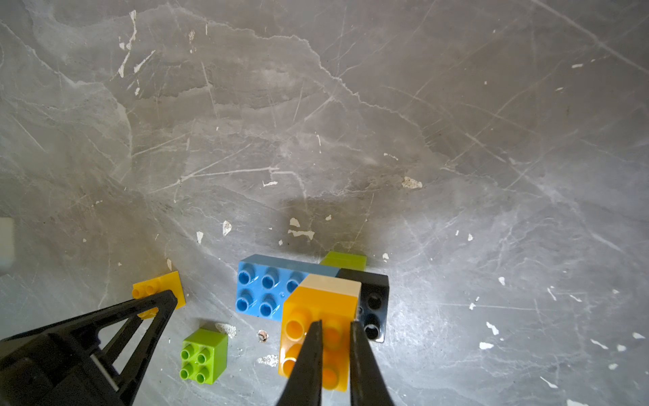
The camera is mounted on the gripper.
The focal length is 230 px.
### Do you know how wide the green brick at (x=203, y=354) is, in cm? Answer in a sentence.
The estimated width of the green brick at (x=203, y=354) is 3.6 cm.

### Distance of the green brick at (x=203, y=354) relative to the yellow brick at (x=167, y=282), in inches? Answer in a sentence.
The vector from the yellow brick at (x=167, y=282) to the green brick at (x=203, y=354) has a length of 2.5 in.

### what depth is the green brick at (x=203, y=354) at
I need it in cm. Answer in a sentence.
The camera is separated from the green brick at (x=203, y=354) by 18.2 cm.

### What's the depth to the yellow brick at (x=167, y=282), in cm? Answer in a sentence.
The yellow brick at (x=167, y=282) lies at roughly 18.9 cm from the camera.

